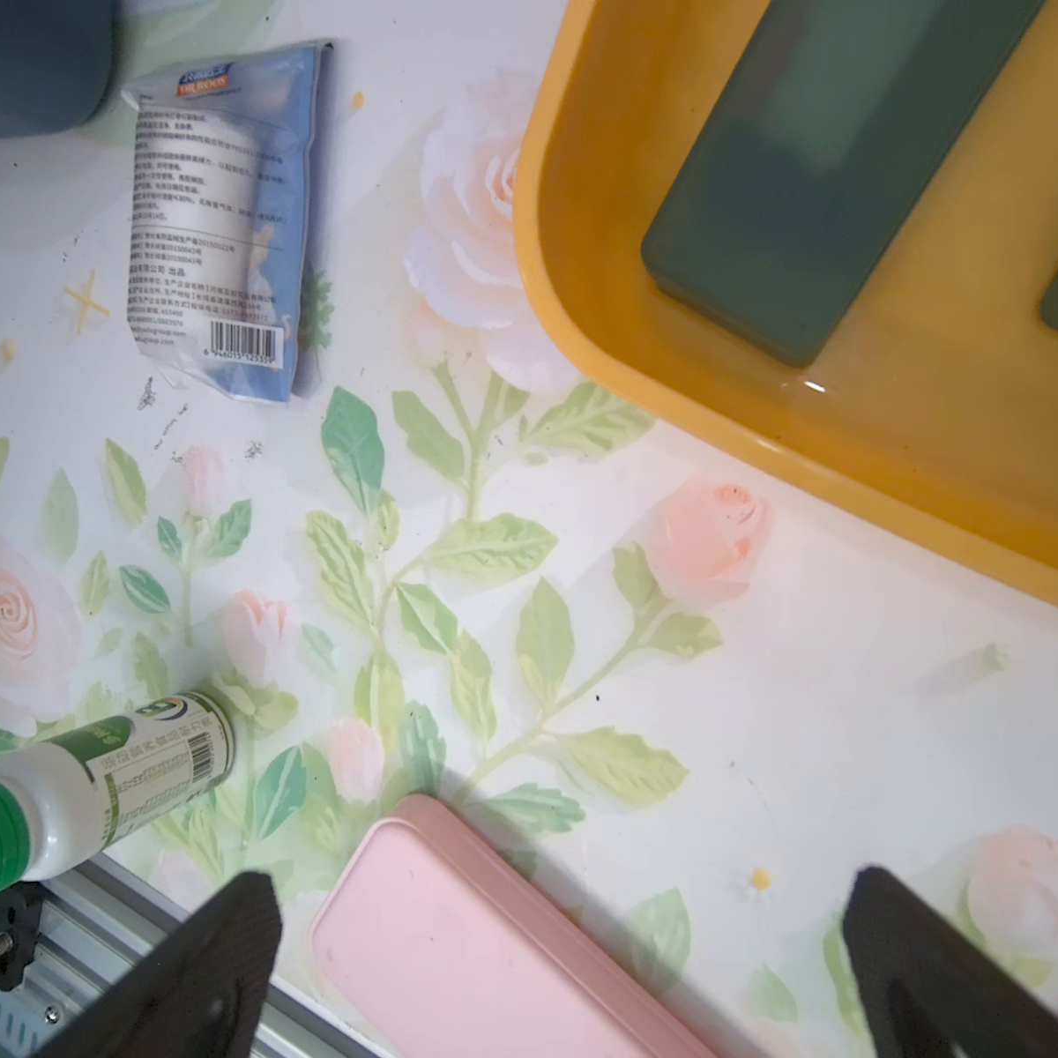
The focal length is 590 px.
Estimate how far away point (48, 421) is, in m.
0.32
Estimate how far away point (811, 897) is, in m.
0.23
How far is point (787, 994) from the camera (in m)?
0.24
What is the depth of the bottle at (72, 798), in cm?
22.4
